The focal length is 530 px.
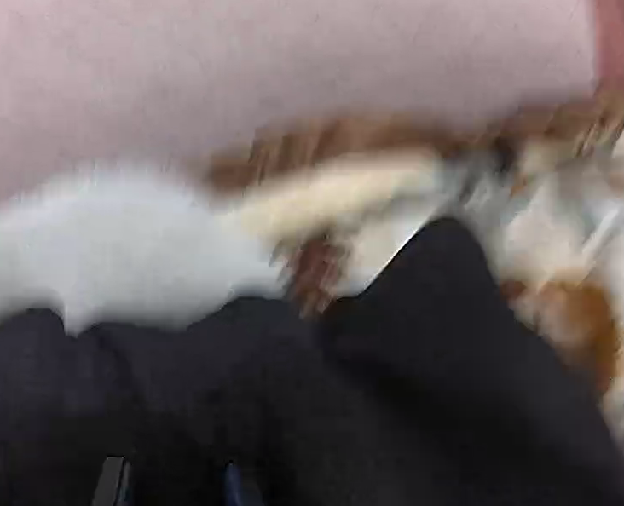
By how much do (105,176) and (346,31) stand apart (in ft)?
0.670

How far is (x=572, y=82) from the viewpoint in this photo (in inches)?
15.52

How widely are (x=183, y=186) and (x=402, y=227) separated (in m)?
0.163

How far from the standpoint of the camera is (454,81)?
35.8 centimetres

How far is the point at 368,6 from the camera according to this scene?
1.103ft

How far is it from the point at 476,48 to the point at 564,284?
0.180 meters

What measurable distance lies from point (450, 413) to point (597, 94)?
0.382 m

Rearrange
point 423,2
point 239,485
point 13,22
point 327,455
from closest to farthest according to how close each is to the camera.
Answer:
point 239,485 < point 327,455 < point 13,22 < point 423,2

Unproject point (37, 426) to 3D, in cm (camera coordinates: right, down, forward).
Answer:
(-7.8, 5.0, 13.0)

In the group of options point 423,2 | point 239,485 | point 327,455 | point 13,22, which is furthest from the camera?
point 423,2

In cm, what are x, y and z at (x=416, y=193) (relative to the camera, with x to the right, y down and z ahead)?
(7.0, -4.0, 34.3)

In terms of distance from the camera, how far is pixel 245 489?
0.101 m

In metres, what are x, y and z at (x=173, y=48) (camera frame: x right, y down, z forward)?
(-0.080, -0.132, 0.309)

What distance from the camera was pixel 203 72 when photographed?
317mm

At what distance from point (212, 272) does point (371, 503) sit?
111mm

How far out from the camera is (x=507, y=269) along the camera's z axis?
1.010 feet

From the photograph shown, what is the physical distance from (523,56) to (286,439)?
0.365 metres

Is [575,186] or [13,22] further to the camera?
[575,186]

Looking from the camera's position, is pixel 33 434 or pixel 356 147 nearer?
pixel 33 434

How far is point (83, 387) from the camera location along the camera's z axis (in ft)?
0.462

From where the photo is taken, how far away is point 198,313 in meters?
0.187

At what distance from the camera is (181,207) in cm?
20.8
